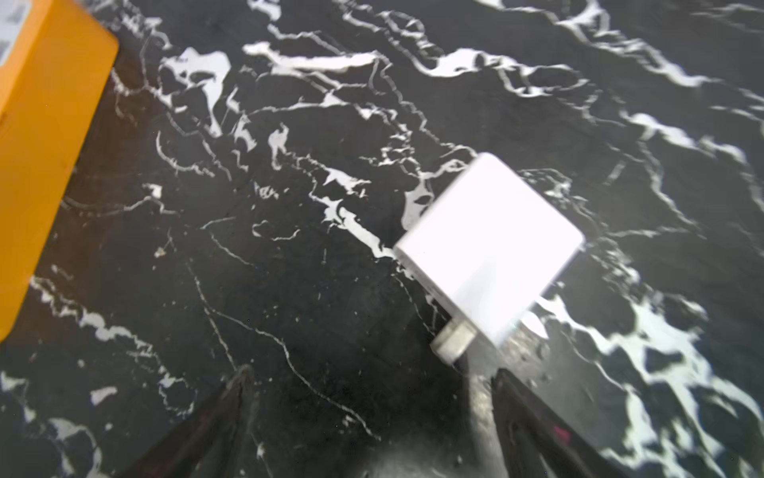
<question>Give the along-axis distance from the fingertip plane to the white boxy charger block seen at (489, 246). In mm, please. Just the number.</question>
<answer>22</answer>
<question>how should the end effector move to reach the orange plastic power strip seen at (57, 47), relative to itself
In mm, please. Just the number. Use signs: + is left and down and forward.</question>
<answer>152, -105, 89</answer>
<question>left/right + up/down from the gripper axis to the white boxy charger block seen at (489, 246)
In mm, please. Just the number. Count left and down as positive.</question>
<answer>-42, -40</answer>
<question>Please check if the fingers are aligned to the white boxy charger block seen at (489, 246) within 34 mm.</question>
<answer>No</answer>
